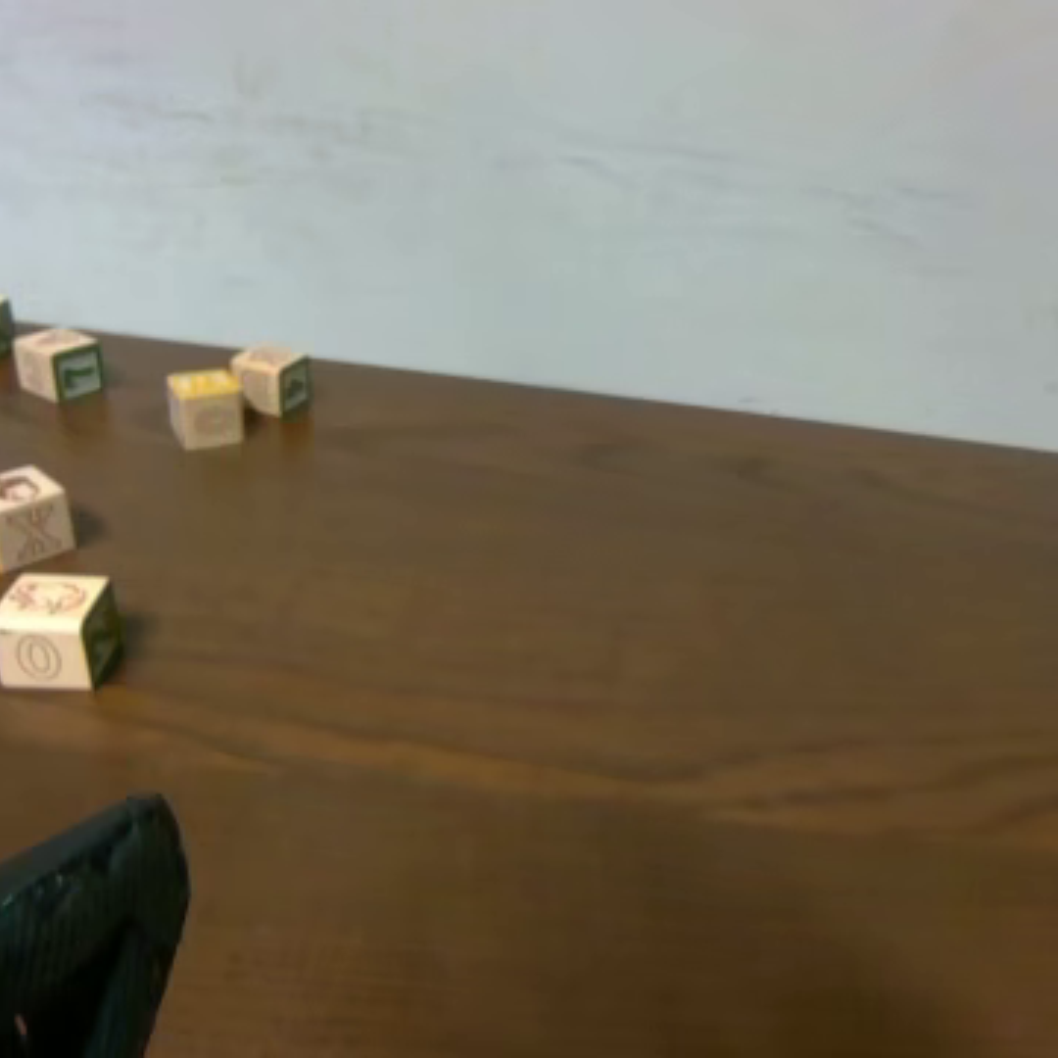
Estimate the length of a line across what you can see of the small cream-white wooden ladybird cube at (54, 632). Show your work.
Real size: about 4.0 cm
Endpoints: (54, 574), (54, 689)
Apparent size = 689 - 574 = 115 px
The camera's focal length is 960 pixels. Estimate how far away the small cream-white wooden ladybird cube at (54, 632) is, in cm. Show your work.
Distance from the camera = focal length * real size / apparent size = 960 * 4.0 / 115 = 33.4 cm
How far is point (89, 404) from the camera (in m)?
0.514
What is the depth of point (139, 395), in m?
0.532
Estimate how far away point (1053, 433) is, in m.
0.634
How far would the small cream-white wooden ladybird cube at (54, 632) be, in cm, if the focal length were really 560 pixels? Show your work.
Distance from the camera = focal length * real size / apparent size = 560 * 4.0 / 115 = 19.5 cm
